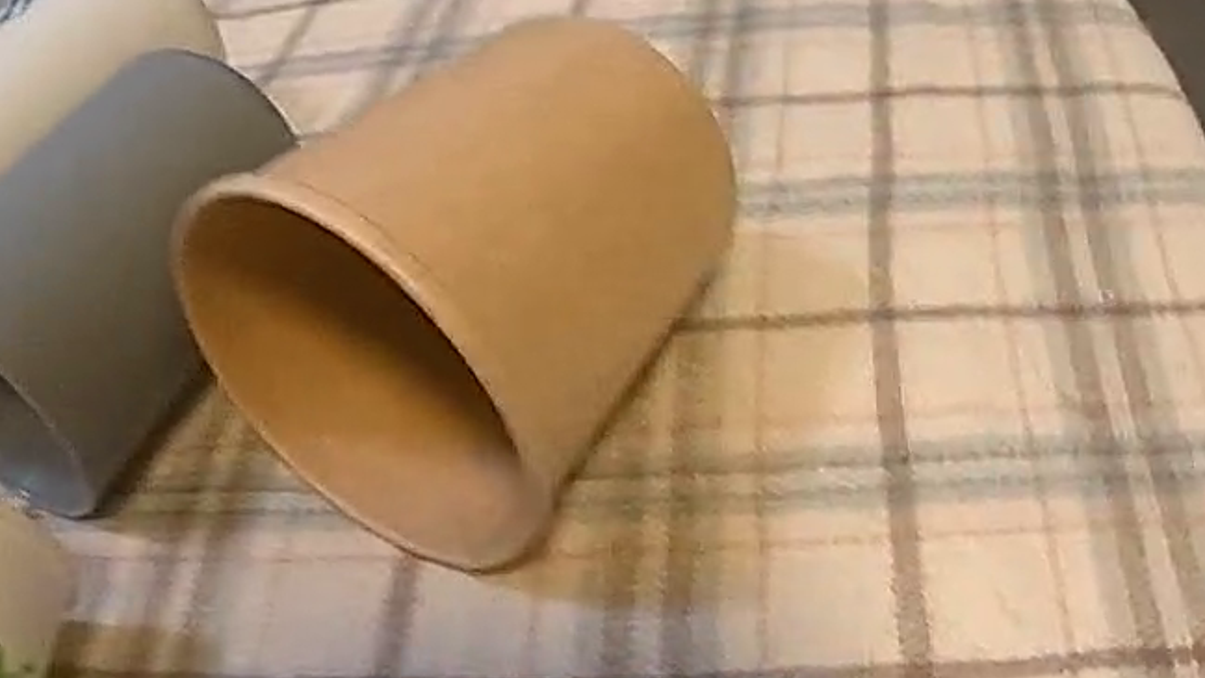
Is the tan cup near (x=444, y=288) less wide than 150 millimeters?
Options: No | Yes
Yes
Relative to the tan cup near (x=444, y=288), where is the grey cup near (x=32, y=329) along the camera's left/right, up/down and forward/back axes?
Options: right 95 millimeters / down 2 millimeters / forward 30 millimeters | left 95 millimeters / down 2 millimeters / forward 30 millimeters
left 95 millimeters / down 2 millimeters / forward 30 millimeters
